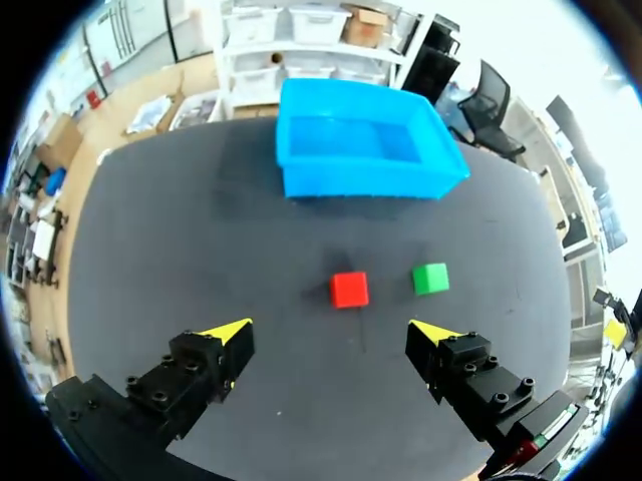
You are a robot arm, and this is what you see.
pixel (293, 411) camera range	16.8 centimeters
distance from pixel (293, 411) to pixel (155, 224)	27.1 centimeters
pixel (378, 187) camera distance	24.2 centimeters
